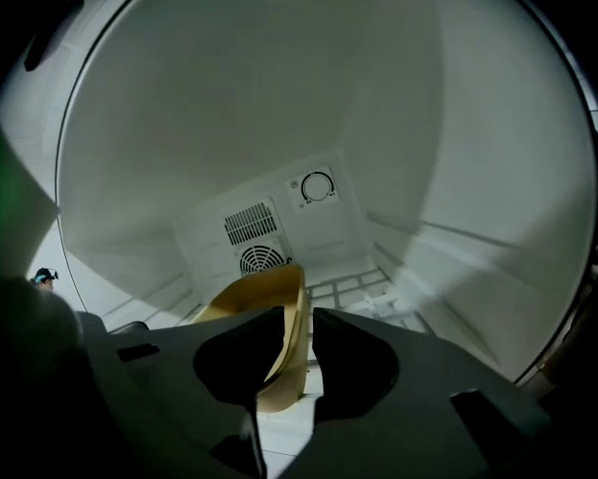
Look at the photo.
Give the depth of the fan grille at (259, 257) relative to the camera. 9.2 inches.
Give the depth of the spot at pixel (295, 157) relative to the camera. 7.4 inches.
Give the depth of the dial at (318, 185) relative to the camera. 8.0 inches.
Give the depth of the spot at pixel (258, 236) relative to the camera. 9.2 inches.
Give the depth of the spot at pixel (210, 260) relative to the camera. 10.2 inches.
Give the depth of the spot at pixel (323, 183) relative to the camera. 8.0 inches.
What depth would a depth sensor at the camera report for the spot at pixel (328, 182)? 7.9 inches.
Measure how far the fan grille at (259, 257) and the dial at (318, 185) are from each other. 5.8 inches.
